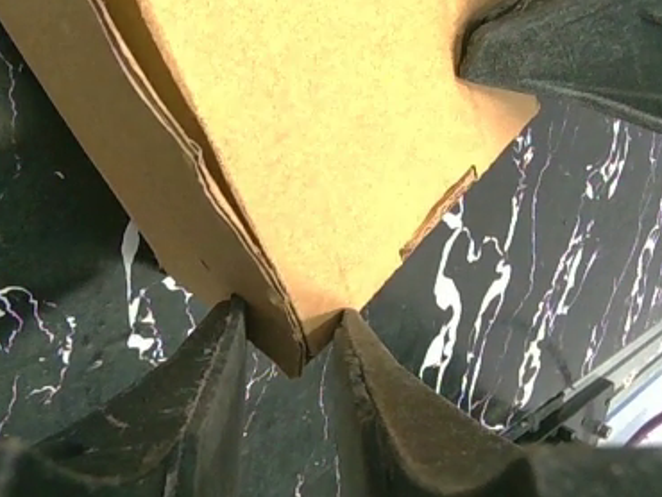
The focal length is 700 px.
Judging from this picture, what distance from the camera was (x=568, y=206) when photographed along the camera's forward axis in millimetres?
354

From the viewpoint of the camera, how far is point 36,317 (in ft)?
0.488

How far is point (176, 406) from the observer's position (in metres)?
0.089

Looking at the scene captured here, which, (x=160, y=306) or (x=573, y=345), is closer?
(x=160, y=306)

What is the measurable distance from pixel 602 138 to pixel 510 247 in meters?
0.089

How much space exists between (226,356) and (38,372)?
0.208ft

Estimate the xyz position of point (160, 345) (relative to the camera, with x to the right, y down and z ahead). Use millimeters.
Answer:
(-44, 25, 179)

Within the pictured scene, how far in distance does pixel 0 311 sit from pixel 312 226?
69mm

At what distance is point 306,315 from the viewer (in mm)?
132

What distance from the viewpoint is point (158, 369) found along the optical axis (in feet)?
0.340

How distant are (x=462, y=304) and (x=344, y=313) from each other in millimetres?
172

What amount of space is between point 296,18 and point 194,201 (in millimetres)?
33

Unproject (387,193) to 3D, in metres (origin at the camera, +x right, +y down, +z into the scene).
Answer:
(0.011, -0.011, 0.140)

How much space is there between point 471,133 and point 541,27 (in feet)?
0.091

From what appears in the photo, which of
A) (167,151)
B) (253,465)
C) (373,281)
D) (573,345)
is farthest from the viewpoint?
(573,345)

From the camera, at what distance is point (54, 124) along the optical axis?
138 mm

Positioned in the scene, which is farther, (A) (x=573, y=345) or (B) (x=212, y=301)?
(A) (x=573, y=345)

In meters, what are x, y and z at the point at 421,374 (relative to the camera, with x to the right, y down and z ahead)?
(0.037, 0.052, 0.294)

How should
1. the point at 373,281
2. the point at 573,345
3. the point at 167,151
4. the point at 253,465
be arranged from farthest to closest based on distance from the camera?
the point at 573,345
the point at 253,465
the point at 373,281
the point at 167,151

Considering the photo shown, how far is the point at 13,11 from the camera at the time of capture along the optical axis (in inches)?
4.30

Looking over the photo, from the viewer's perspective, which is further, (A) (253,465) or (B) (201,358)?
(A) (253,465)

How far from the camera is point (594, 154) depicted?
35.9 centimetres

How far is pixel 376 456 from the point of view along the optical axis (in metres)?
0.081
